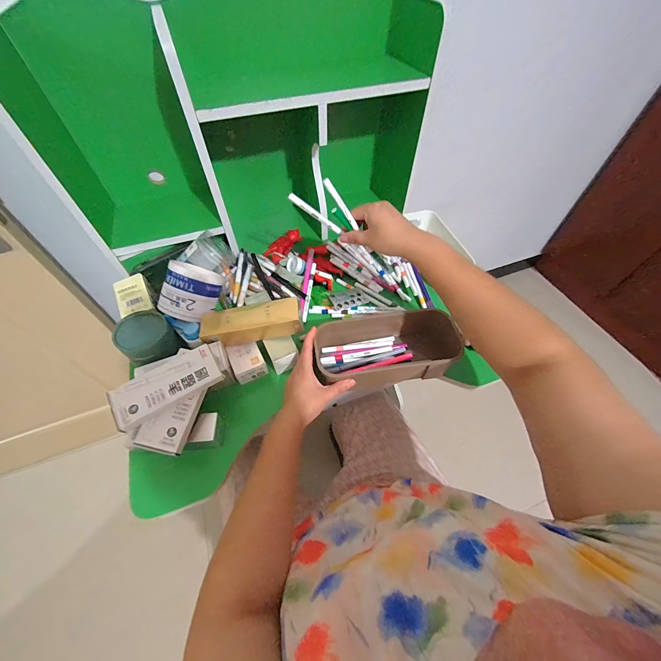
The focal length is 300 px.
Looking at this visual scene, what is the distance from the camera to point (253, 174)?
731 mm

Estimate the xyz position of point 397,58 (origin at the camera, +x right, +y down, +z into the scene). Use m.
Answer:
(0.134, -0.544, 0.597)

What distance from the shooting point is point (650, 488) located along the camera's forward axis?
0.251m

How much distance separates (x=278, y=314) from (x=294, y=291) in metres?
0.128

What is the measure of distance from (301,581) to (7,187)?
3.073 feet

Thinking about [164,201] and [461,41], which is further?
[164,201]

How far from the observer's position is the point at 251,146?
0.702 meters

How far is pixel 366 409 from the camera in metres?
0.680

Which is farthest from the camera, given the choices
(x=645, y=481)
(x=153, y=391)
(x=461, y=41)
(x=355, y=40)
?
(x=355, y=40)

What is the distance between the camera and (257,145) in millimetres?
705

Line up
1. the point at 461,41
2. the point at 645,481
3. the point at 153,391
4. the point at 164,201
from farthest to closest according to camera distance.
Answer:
the point at 164,201 > the point at 461,41 > the point at 153,391 > the point at 645,481

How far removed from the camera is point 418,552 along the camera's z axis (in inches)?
11.60

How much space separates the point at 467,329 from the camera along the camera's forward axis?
1.354ft

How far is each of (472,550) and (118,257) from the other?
73.5 centimetres

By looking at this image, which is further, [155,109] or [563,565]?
[155,109]

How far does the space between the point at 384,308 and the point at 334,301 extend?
10.6 cm

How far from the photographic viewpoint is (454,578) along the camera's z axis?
0.851 feet

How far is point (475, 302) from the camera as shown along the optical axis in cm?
39.5

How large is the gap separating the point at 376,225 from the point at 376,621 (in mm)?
438

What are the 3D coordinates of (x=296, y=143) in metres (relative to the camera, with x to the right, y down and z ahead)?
(-0.084, -0.452, 0.723)

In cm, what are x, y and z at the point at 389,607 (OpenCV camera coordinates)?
(5.1, 23.8, 25.6)

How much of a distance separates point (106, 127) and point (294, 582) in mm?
822

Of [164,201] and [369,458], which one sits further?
[164,201]
